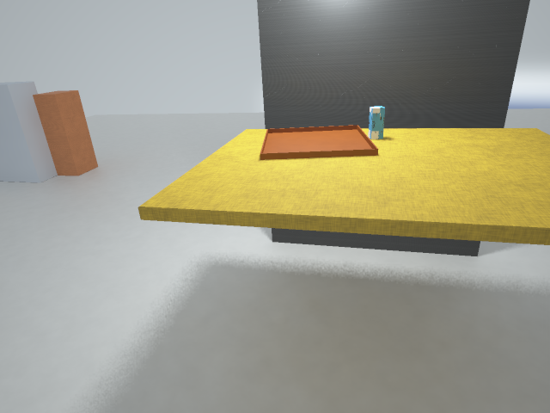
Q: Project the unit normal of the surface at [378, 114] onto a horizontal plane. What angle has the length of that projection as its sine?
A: 90 deg
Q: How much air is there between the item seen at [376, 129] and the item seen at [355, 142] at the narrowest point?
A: 1.4 cm
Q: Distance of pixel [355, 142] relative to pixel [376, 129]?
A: 8.4 cm
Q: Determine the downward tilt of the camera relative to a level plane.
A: 24 deg
